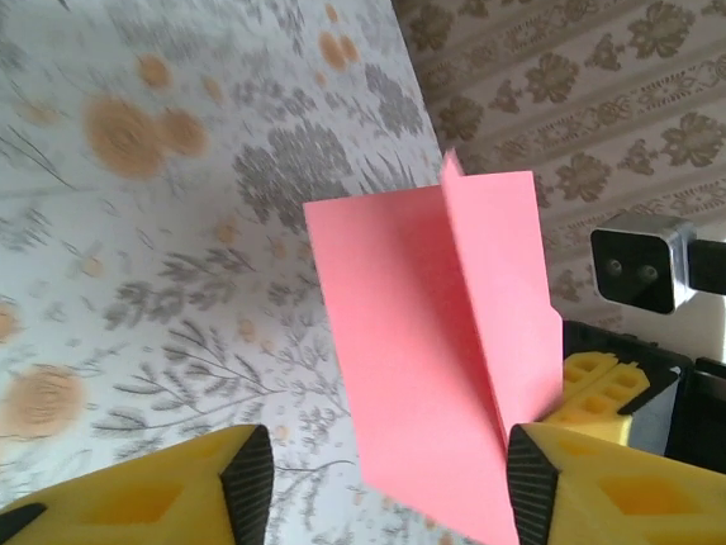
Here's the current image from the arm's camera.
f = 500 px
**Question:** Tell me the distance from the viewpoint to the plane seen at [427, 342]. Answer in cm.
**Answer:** 16.6

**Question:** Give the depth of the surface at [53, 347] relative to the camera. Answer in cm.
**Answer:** 21.9

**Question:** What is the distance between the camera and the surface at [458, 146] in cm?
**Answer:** 73.6

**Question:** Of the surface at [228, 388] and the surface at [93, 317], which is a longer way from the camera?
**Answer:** surface at [228, 388]

